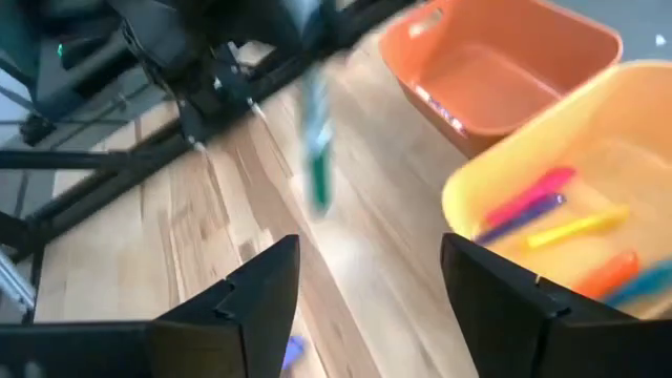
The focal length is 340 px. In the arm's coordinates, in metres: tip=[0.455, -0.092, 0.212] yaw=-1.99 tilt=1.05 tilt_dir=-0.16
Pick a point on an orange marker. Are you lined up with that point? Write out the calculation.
Orange marker: at (620, 269)
Spot straight below the gripper: (461, 360)
Error right in the picture ≈ 0.126 m
Error up in the picture ≈ 0.053 m
Picture right, in the arm's axes = (cos(yaw), sin(yaw)) = (cos(-1.99), sin(-1.99)) = (-0.407, -0.913)
Picture up, in the arm's axes = (-sin(yaw), cos(yaw)) = (0.913, -0.407)
Move = error right · picture right + error up · picture up = 0.126 · (-0.407, -0.913) + 0.053 · (0.913, -0.407) = (-0.003, -0.137) m
New position = tip + move = (0.455, -0.092) + (-0.003, -0.137) = (0.452, -0.229) m
Length of the move = √((-0.003)² + (-0.137)²) = 0.137 m
Lined up (within 0.02 m)? 0.137 ≥ 0.02, so no
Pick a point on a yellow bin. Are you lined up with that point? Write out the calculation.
Yellow bin: at (601, 132)
Spot straight below the gripper: (461, 360)
Error right in the picture ≈ 0.157 m
Error up in the picture ≈ 0.171 m
Picture right, in the arm's axes = (cos(yaw), sin(yaw)) = (cos(-1.99), sin(-1.99)) = (-0.407, -0.913)
Picture up, in the arm's axes = (-sin(yaw), cos(yaw)) = (0.913, -0.407)
Move = error right · picture right + error up · picture up = 0.157 · (-0.407, -0.913) + 0.171 · (0.913, -0.407) = (0.092, -0.213) m
New position = tip + move = (0.455, -0.092) + (0.092, -0.213) = (0.547, -0.305) m
Length of the move = √(0.092² + (-0.213)²) = 0.232 m
Lined up (within 0.02 m)? 0.232 ≥ 0.02, so no
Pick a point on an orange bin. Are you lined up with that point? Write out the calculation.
Orange bin: at (486, 58)
Spot straight below the gripper: (461, 360)
Error right in the picture ≈ 0.096 m
Error up in the picture ≈ 0.327 m
Picture right, in the arm's axes = (cos(yaw), sin(yaw)) = (cos(-1.99), sin(-1.99)) = (-0.407, -0.913)
Picture up, in the arm's axes = (-sin(yaw), cos(yaw)) = (0.913, -0.407)
Move = error right · picture right + error up · picture up = 0.096 · (-0.407, -0.913) + 0.327 · (0.913, -0.407) = (0.259, -0.221) m
New position = tip + move = (0.455, -0.092) + (0.259, -0.221) = (0.714, -0.313) m
Length of the move = √(0.259² + (-0.221)²) = 0.340 m
Lined up (within 0.02 m)? 0.340 ≥ 0.02, so no
